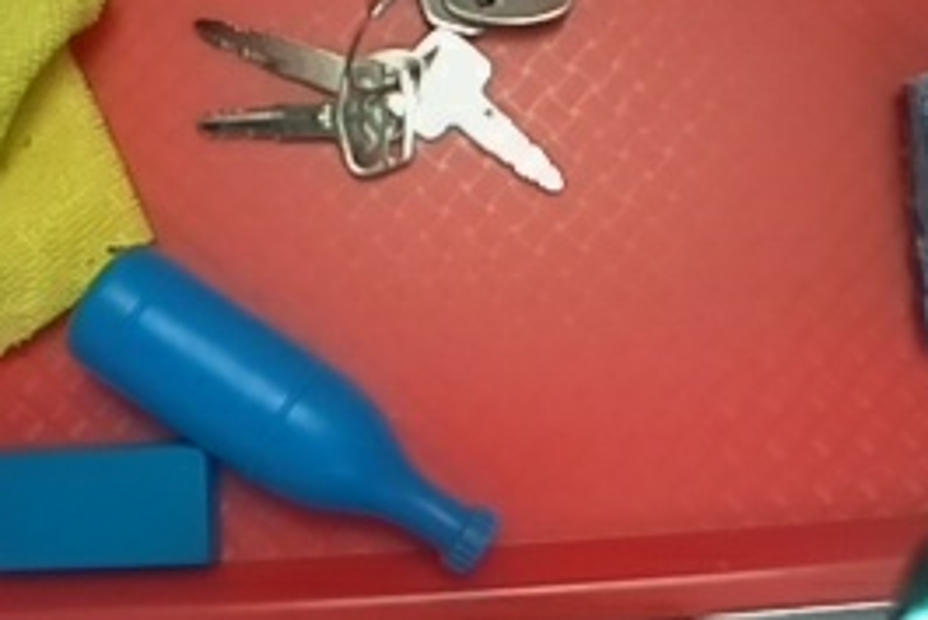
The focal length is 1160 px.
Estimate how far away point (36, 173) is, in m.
0.315
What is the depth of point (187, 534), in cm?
29.6
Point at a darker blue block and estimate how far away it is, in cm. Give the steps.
Pixel: (85, 509)
Opposite edges: (88, 445), (93, 568)
Apparent span = sqrt((93 - 88)^2 + (568 - 445)^2) = 123 px
Physical span ≈ 3.2 cm
Depth = focal length * physical span / apparent span = 1160 * 3.2 / 123 = 30.2 cm
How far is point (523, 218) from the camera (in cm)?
32.5
